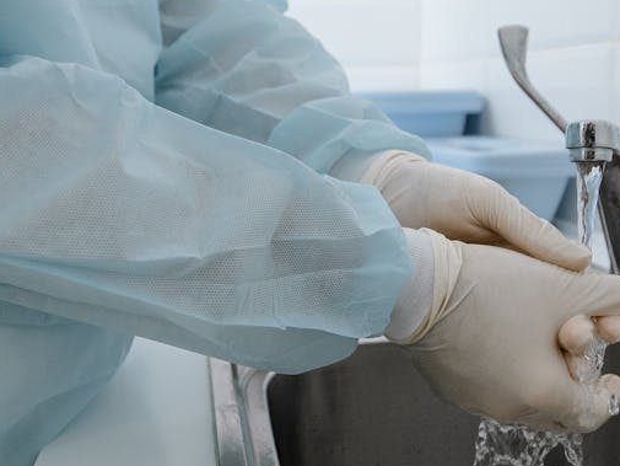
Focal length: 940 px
Can you tell me whether the blue bin lid located at (501, 156) or the faucet spout located at (618, 186) is closer to the camera?
Answer:
The faucet spout
